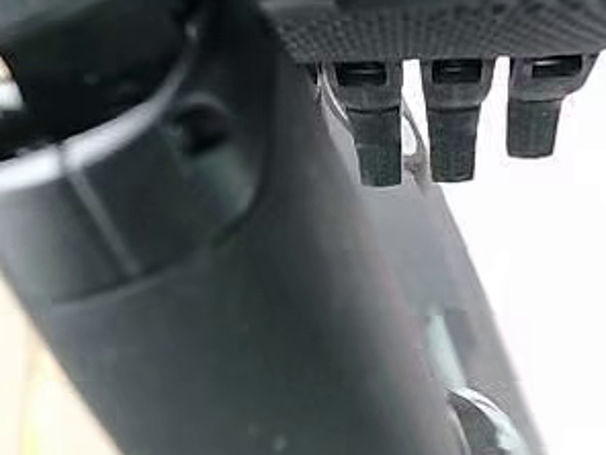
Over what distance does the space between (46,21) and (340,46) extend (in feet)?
0.13

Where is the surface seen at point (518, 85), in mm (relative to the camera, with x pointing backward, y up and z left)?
(-134, 32, -49)

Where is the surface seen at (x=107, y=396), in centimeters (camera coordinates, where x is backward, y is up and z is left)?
(-7.0, -1.8, 2.1)

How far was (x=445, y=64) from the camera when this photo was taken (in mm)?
124

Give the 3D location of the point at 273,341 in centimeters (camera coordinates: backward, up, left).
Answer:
(-6.8, -1.2, 0.3)

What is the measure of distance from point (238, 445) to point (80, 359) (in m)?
0.02

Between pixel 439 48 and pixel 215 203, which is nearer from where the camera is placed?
pixel 215 203

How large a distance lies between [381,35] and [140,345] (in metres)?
0.05

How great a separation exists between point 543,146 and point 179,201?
4.80 inches

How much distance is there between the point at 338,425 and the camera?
2.99 inches

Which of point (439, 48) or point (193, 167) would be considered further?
point (439, 48)

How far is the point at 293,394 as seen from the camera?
0.07 meters

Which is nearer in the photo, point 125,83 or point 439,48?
point 125,83

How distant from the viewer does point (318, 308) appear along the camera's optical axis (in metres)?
0.07

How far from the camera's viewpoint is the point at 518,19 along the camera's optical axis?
7.3cm

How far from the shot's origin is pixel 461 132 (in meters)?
0.15

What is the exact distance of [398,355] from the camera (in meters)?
0.08

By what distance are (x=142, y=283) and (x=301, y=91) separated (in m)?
0.03

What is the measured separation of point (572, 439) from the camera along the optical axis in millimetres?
603

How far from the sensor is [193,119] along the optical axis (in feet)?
0.19
